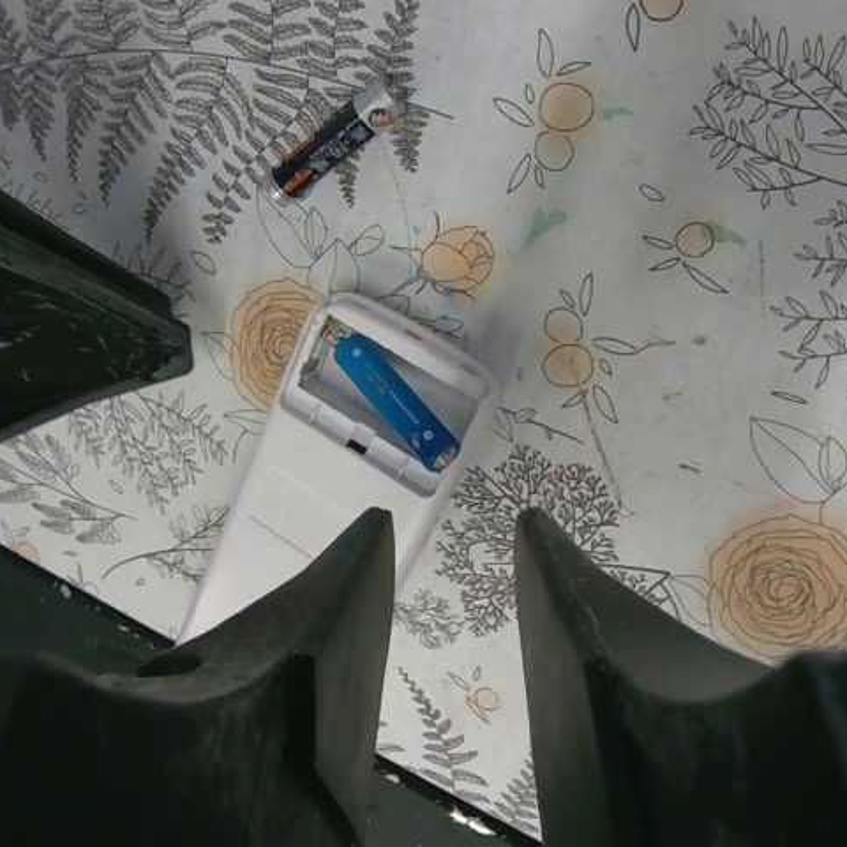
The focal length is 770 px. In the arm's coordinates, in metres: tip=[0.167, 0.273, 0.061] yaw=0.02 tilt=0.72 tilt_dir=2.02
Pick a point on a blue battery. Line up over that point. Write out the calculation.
Blue battery: pixel (380, 383)
Going straight down, the gripper lands at: (528, 454)
Error right in the picture ≈ -0.033 m
Error up in the picture ≈ 0.020 m
Picture right, in the arm's axes = (cos(yaw), sin(yaw)) = (cos(0.02), sin(0.02)) = (1.000, 0.020)
Picture up, in the arm's axes = (-sin(yaw), cos(yaw)) = (-0.020, 1.000)
Move = error right × picture right + error up × picture up = -0.033 × (1.000, 0.020) + 0.020 × (-0.020, 1.000) = (-0.033, 0.019) m
New position = tip + move = (0.167, 0.273) + (-0.033, 0.019) = (0.134, 0.292) m
Distance to move = √((-0.033)² + 0.019²) = 0.038 m
Lined up before the move (within 0.02 m)? 0.038 ≥ 0.02, so no
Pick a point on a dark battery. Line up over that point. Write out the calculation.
Dark battery: pixel (374, 106)
Going straight down, the gripper lands at: (528, 454)
Error right in the picture ≈ -0.036 m
Error up in the picture ≈ 0.086 m
Picture right, in the arm's axes = (cos(yaw), sin(yaw)) = (cos(0.02), sin(0.02)) = (1.000, 0.020)
Picture up, in the arm's axes = (-sin(yaw), cos(yaw)) = (-0.020, 1.000)
Move = error right × picture right + error up × picture up = -0.036 × (1.000, 0.020) + 0.086 × (-0.020, 1.000) = (-0.038, 0.085) m
New position = tip + move = (0.167, 0.273) + (-0.038, 0.085) = (0.129, 0.358) m
Distance to move = √((-0.038)² + 0.085²) = 0.093 m
Lined up before the move (within 0.02 m)? 0.093 ≥ 0.02, so no
